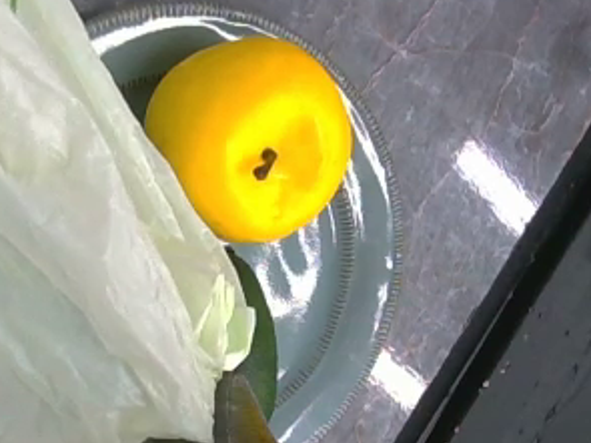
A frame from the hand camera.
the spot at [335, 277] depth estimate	0.388 metres
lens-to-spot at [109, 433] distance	0.125 metres
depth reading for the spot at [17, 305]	0.126 metres
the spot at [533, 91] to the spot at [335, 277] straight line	0.172 metres
